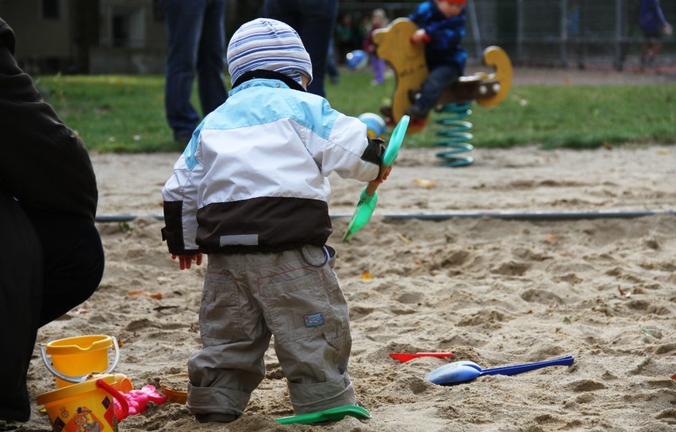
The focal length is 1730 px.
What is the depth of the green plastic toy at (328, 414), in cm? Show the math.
Endpoints: (275, 419), (368, 411)
Actual size ≈ 26.9 cm
Size in pixels = sqrt((368 - 275)^2 + (419 - 411)^2) = 93 px
Distance from the camera = focal length * actual size / size in pixels = 1730 * 26.9 / 93 = 500.4 cm
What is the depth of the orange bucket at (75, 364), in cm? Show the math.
Endpoints: (45, 367), (118, 346)
Actual size ≈ 21.9 cm
Size in pixels = sqrt((118 - 45)^2 + (367 - 346)^2) = 76 px
Distance from the camera = focal length * actual size / size in pixels = 1730 * 21.9 / 76 = 498.5 cm
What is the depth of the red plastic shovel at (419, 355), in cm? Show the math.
Endpoints: (389, 356), (453, 355)
Actual size ≈ 23.0 cm
Size in pixels = sqrt((453 - 389)^2 + (356 - 355)^2) = 64 px
Distance from the camera = focal length * actual size / size in pixels = 1730 * 23.0 / 64 = 621.7 cm
